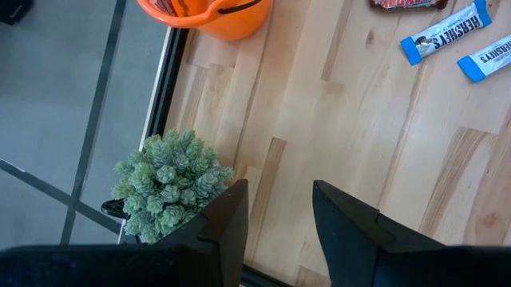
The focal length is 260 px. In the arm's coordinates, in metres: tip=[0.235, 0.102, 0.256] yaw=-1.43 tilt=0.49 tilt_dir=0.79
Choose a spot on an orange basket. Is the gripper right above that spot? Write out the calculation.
Orange basket: pixel (208, 15)
Going straight down, the gripper lands at: (324, 165)
Error right in the picture ≈ -0.101 m
Error up in the picture ≈ 0.156 m
Picture right, in the arm's axes = (cos(yaw), sin(yaw)) = (cos(-1.43), sin(-1.43)) = (0.140, -0.990)
Picture up, in the arm's axes = (-sin(yaw), cos(yaw)) = (0.990, 0.140)
Move = error right × picture right + error up × picture up = -0.101 × (0.140, -0.990) + 0.156 × (0.990, 0.140) = (0.140, 0.122) m
Goal = tip + move = (0.235, 0.102) + (0.140, 0.122) = (0.375, 0.224) m
Distance to move = √(0.140² + 0.122²) = 0.186 m
Lined up (within 0.02 m)? 0.186 ≥ 0.02, so no
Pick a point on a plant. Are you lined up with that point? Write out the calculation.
Plant: pixel (174, 178)
Going straight down, the gripper lands at: (324, 165)
Error right in the picture ≈ -0.159 m
Error up in the picture ≈ -0.012 m
Picture right, in the arm's axes = (cos(yaw), sin(yaw)) = (cos(-1.43), sin(-1.43)) = (0.140, -0.990)
Picture up, in the arm's axes = (-sin(yaw), cos(yaw)) = (0.990, 0.140)
Move = error right × picture right + error up × picture up = -0.159 × (0.140, -0.990) + (-0.012) × (0.990, 0.140) = (-0.034, 0.156) m
Goal = tip + move = (0.235, 0.102) + (-0.034, 0.156) = (0.201, 0.258) m
Distance to move = √((-0.034)² + 0.156²) = 0.160 m
Lined up (within 0.02 m)? 0.160 ≥ 0.02, so no
